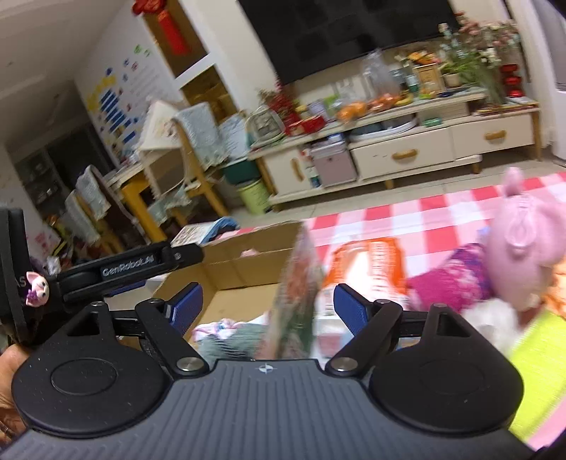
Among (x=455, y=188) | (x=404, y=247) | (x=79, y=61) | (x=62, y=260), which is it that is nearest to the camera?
(x=404, y=247)

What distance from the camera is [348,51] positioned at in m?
1.120

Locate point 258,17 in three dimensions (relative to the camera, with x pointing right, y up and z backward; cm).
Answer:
(-5.8, 118.5, -117.1)

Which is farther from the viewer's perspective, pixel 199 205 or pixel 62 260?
pixel 62 260

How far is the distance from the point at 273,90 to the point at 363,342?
1642 mm

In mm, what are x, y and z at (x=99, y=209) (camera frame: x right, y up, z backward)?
(-1177, 95, -1560)

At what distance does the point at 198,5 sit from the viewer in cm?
127.2

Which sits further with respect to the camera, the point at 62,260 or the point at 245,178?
the point at 62,260

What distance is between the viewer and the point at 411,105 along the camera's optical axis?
97.8cm

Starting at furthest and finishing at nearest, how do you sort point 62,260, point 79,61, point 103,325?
point 62,260
point 79,61
point 103,325

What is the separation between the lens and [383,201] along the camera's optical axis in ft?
3.814

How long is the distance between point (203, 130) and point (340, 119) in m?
0.959

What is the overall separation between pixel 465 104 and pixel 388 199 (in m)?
0.622

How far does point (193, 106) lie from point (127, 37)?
1001 millimetres

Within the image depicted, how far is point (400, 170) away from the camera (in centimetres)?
113.9

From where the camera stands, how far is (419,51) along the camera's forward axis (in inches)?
38.86

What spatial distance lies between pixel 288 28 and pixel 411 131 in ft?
2.829

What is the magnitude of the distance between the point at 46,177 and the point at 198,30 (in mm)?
3389

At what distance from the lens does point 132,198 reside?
5.333 feet

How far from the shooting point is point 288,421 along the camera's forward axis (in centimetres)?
4.1

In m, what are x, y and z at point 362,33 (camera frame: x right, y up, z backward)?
(0.479, 0.976, -1.028)

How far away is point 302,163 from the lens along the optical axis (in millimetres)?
1377

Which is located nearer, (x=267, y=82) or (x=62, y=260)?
(x=267, y=82)
